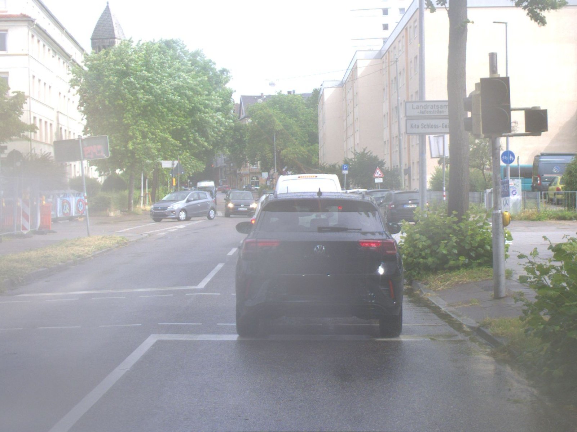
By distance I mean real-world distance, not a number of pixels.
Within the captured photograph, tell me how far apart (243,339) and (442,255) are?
8.31 metres

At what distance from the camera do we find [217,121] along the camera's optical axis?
7704 cm

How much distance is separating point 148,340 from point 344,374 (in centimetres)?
309

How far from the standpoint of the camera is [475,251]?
20178 millimetres

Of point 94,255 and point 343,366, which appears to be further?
point 94,255

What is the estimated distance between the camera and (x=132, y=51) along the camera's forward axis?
7567 centimetres

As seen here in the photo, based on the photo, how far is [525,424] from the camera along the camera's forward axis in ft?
27.1

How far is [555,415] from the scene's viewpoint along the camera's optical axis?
9063 mm

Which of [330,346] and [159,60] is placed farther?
[159,60]

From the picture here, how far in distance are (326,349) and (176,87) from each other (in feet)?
207

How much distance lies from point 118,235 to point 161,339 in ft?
84.0

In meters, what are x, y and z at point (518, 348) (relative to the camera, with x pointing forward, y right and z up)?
(11.54, 2.15, -1.24)

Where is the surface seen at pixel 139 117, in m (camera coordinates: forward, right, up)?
(74.85, -9.00, 5.95)

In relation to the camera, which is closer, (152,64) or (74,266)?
(74,266)

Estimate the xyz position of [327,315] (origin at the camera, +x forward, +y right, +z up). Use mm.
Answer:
(12522, 401, -1007)

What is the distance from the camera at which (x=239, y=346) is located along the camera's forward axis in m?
12.5

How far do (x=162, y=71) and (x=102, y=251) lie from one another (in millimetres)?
45429

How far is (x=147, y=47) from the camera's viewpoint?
248 ft

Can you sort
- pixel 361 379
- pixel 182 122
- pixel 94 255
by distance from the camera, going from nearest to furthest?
pixel 361 379 → pixel 94 255 → pixel 182 122

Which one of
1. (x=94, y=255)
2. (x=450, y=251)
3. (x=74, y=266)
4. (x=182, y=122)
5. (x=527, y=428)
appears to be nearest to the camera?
(x=527, y=428)

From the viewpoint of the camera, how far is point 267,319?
1251cm

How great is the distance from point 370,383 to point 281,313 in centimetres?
253

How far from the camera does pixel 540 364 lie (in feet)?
33.1
